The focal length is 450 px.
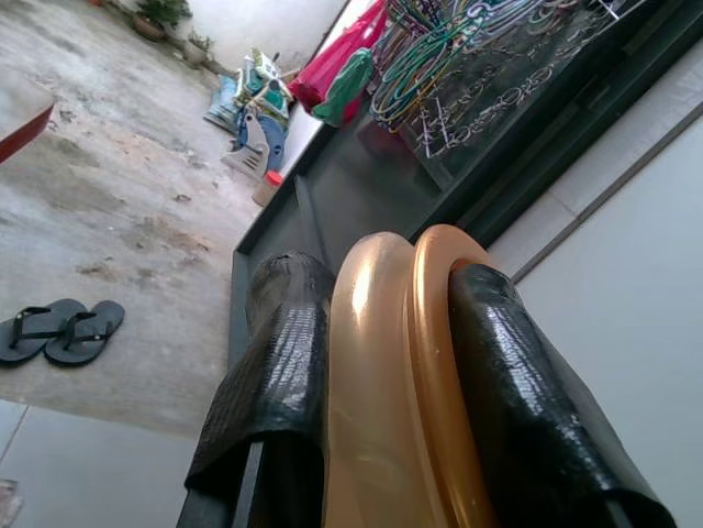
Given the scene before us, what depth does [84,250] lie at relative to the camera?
3.993 ft

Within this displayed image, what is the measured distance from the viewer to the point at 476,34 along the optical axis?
0.74 m

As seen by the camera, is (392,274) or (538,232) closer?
(392,274)

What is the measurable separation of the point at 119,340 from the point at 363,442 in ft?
3.90

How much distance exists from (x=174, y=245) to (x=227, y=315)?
307 millimetres

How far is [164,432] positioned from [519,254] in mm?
837

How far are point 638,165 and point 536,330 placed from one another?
0.60 meters

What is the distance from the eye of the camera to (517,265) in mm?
643

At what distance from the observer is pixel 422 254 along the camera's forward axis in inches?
3.59

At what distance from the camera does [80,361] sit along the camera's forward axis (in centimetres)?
97.8

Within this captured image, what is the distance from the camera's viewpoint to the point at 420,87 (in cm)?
82.5

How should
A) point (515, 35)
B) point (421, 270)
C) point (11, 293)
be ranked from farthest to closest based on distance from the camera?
1. point (11, 293)
2. point (515, 35)
3. point (421, 270)

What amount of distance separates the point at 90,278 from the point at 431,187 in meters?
0.93

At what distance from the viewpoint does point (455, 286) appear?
83mm

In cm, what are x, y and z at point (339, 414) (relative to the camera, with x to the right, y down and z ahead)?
(-0.2, 2.2, 6.6)

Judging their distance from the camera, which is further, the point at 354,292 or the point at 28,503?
the point at 28,503

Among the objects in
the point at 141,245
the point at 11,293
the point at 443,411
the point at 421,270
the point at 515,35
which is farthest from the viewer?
the point at 141,245

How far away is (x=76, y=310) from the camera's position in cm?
105.4

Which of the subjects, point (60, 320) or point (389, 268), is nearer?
point (389, 268)

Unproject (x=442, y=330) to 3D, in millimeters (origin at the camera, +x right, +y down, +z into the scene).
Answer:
(14, 11, 74)

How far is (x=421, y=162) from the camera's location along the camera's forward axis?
81.8 cm

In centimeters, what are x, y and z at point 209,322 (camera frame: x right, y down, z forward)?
(-43.2, 17.2, 130.9)

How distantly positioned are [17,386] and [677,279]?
1105 mm
